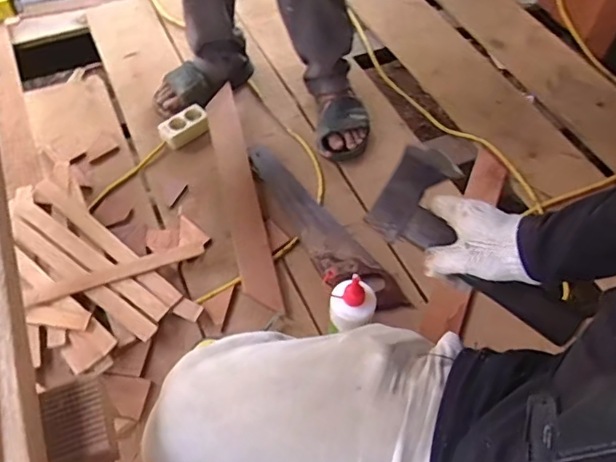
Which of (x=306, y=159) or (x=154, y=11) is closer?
(x=306, y=159)

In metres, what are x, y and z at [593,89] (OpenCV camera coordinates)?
(0.678, -0.337, 1.249)

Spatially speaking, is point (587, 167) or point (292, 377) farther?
point (587, 167)

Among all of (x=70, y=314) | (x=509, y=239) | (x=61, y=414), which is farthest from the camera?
(x=70, y=314)

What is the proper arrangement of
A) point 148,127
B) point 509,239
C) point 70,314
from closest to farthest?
point 509,239
point 70,314
point 148,127

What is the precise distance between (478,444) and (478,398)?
0.246 ft

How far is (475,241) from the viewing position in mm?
543

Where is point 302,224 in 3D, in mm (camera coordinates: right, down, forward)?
(-11, -14, 1027)

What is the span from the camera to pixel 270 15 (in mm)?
1374

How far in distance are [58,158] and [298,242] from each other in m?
0.56

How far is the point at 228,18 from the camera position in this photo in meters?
1.11

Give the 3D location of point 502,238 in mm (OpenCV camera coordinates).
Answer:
(198, 8, 534)

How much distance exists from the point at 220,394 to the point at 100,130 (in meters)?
0.88

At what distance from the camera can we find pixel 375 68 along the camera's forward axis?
1355 mm

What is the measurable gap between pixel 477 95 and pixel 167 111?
28.61 inches

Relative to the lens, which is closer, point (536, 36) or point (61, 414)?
point (61, 414)

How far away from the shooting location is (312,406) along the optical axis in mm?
455

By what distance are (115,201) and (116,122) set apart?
0.23m

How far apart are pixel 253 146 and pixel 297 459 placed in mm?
810

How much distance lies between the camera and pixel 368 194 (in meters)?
1.10

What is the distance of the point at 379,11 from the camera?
1.42 meters

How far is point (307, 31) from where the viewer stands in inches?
40.78

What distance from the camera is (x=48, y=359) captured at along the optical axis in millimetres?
865
